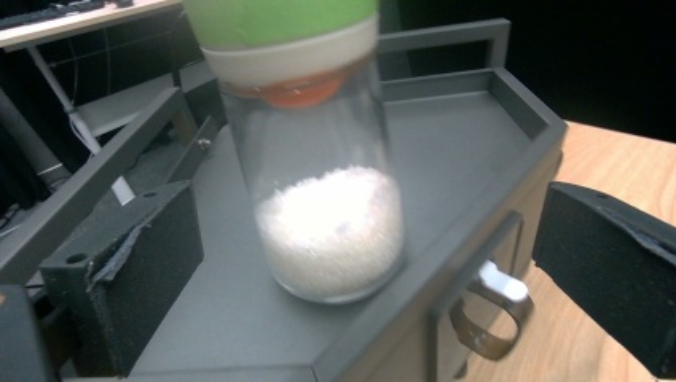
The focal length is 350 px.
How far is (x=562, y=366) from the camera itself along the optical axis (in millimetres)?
211

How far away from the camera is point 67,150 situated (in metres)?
1.678

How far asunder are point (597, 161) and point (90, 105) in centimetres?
189.0

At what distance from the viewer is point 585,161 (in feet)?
1.097

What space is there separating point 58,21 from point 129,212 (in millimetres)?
1612

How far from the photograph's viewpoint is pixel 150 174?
173.5 cm

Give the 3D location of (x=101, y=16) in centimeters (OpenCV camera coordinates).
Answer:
(-84.0, -62.0, 121.6)

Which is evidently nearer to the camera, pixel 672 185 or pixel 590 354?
pixel 590 354

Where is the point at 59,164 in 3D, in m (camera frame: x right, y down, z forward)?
(-1.412, -0.135, 1.739)

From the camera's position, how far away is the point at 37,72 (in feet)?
4.892

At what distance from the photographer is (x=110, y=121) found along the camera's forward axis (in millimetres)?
1614

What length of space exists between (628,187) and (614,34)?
1.400ft

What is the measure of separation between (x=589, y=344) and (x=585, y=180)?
0.161m

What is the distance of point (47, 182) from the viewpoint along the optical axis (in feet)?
5.727

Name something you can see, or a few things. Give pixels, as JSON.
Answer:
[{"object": "jar", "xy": [324, 198]}]

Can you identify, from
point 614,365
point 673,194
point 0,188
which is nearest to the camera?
point 614,365

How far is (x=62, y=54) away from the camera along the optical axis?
4.936 feet

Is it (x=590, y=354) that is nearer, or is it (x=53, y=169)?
(x=590, y=354)
